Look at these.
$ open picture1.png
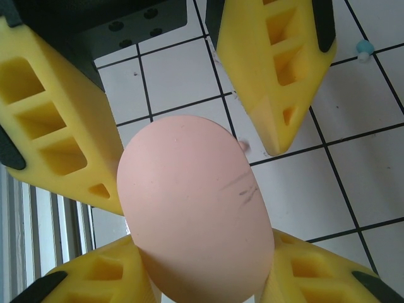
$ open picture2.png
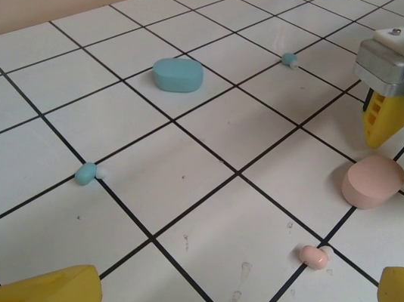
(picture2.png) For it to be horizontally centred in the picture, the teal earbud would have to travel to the right.
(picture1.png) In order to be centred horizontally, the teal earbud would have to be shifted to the left.
